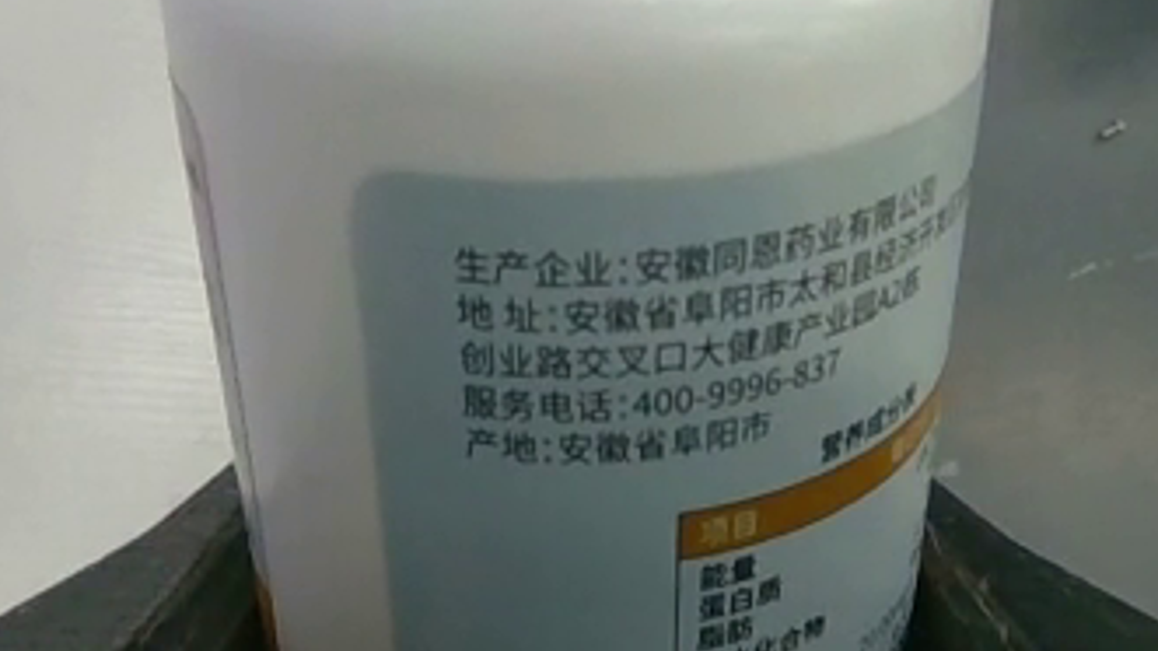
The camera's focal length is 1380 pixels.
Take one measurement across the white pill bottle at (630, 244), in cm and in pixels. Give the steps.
Actual size ≈ 4.6 cm
Endpoints: (206, 259), (961, 234)
Size in pixels = √((961 - 206)² + (259 - 234)²) = 755 px
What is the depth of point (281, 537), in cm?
8.8
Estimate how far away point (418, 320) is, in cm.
7.3
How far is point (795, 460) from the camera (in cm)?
7.9
